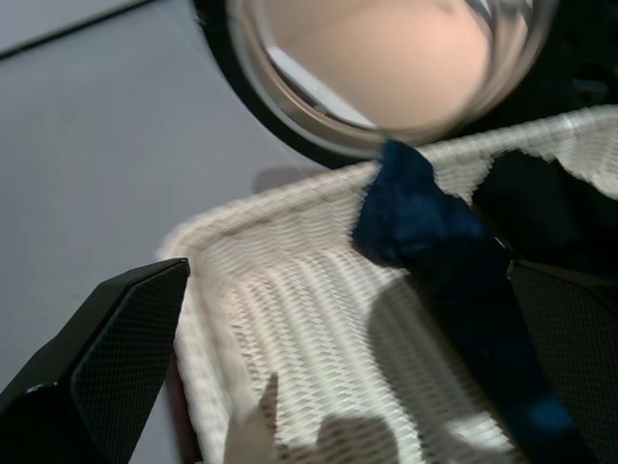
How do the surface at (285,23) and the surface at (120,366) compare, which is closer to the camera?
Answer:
surface at (120,366)
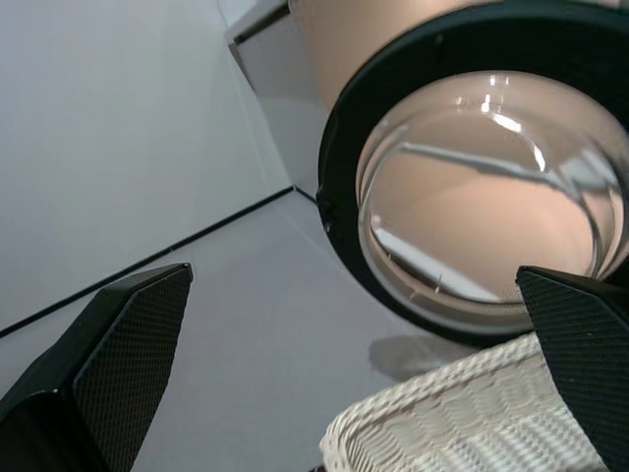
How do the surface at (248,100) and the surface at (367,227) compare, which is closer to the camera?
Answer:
surface at (367,227)
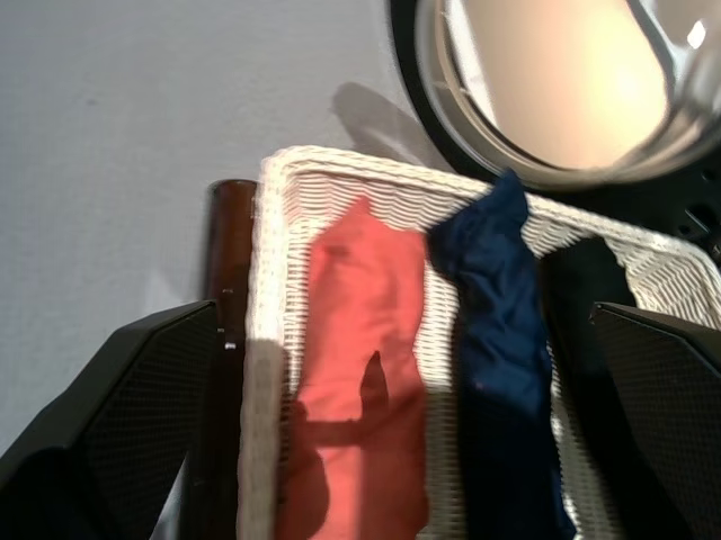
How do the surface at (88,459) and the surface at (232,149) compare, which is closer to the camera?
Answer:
surface at (88,459)
